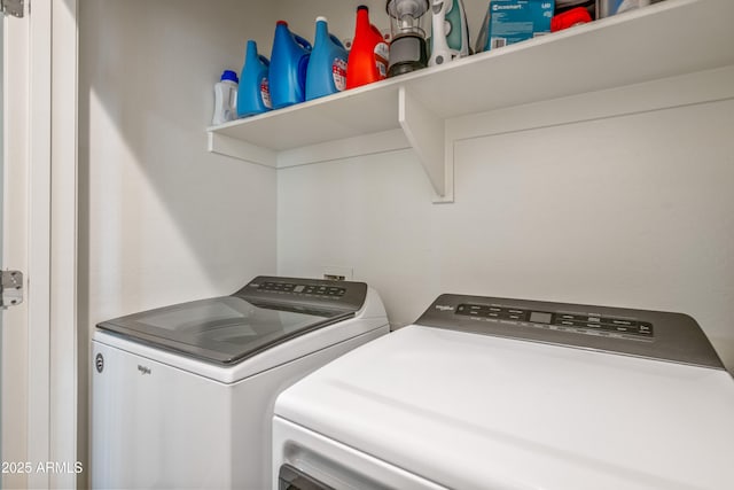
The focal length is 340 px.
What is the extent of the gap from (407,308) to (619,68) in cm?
112

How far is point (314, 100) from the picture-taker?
1.29 m

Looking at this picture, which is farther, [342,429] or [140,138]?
[140,138]

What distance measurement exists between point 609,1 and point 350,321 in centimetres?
118

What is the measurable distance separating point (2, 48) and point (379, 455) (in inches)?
61.9

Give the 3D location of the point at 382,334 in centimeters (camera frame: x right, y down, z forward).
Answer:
(6, 36, 136)

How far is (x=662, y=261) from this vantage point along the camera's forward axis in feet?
3.48

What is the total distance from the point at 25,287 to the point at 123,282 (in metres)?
0.28

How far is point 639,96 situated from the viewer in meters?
1.08

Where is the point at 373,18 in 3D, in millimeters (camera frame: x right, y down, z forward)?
(30, -1067, 1594)

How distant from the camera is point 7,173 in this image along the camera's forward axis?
1.05m

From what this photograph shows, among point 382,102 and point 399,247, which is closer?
point 382,102

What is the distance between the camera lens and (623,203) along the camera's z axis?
1114 millimetres

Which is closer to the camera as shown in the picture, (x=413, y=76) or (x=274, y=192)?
(x=413, y=76)

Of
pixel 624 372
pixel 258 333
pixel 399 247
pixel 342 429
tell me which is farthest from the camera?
pixel 399 247

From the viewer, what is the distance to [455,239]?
4.61 feet

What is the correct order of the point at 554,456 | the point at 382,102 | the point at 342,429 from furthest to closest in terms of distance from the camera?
the point at 382,102 > the point at 342,429 > the point at 554,456

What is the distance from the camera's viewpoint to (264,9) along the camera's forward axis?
1.89 metres

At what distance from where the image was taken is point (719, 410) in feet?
1.91

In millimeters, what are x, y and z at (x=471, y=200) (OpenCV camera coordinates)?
(428, -182, 1377)

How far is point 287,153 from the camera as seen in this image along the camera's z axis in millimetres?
1915

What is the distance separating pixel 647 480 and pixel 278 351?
2.54ft

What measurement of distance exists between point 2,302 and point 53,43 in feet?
2.77
